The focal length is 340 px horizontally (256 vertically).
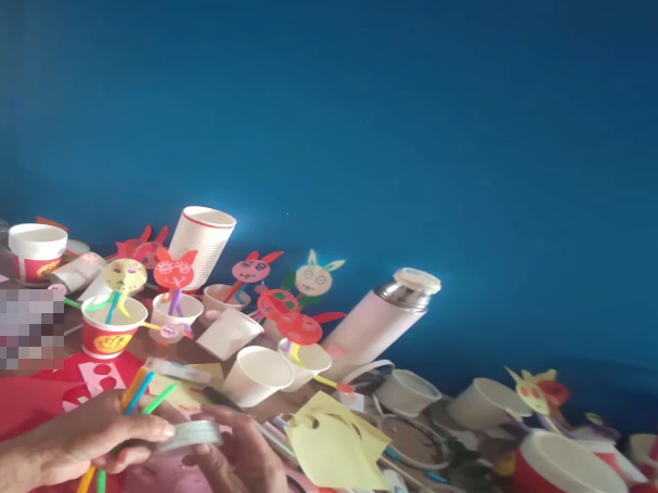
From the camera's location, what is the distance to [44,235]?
37.4 centimetres

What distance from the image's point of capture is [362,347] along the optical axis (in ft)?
1.498

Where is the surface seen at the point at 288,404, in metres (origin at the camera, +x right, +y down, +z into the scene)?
(-0.048, 0.271, 0.433)

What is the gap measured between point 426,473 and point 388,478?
7.3 centimetres

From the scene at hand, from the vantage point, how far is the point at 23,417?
0.227m

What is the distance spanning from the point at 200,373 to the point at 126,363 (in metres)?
0.095

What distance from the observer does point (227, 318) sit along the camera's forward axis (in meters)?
0.440

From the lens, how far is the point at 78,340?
349mm

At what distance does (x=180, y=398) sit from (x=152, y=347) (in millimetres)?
102

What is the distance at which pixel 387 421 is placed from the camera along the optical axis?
1.563ft

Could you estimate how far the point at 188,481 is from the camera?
0.871 ft

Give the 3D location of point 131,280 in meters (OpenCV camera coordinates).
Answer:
(-0.224, 0.053, 0.349)

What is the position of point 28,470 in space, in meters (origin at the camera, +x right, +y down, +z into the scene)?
(-0.183, 0.193, 0.155)

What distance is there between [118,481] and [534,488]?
43.6cm

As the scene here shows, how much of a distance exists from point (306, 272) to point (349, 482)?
12.19 inches

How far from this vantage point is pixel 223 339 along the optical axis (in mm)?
420

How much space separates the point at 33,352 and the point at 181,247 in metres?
0.256

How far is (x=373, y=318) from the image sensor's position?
44.8 cm

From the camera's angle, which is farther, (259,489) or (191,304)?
(191,304)
